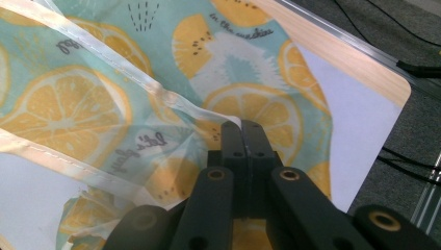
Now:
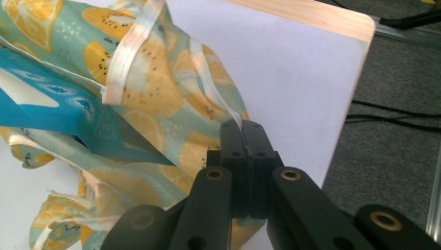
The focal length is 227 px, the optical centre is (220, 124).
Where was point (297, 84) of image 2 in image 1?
[332, 134]
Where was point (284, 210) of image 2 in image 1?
on the gripper
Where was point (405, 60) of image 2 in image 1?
[411, 107]
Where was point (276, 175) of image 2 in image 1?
on the gripper
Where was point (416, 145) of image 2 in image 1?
[402, 188]
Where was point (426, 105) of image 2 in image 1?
[420, 154]
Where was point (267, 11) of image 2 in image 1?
[317, 54]
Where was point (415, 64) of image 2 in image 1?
[419, 112]
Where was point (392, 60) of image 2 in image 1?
hidden
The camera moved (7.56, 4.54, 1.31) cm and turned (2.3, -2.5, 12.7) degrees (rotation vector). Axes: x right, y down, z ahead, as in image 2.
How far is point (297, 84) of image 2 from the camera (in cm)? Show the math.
Same point in image 1: (332, 134)
Lens distortion: small
Corrected for the turn = (332, 134) rotated by (-2.3, 2.5, -12.7) degrees = (345, 117)
Disparity in x = 345 - 297 = 48 px
Pixels from centre = 345 - 220 = 125 px
Depth = (focal length · move right - pixels from centre · move ahead) / disparity = (227 · 7.56 - 125 · 1.31) / 48 = (1716.12 - 163.75) / 48 = 1552.37 / 48 = 32.3 cm
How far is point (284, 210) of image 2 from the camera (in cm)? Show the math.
Same point in image 1: it moves with the camera, so can't triangulate
Depth by eye ≈ 6.2 cm
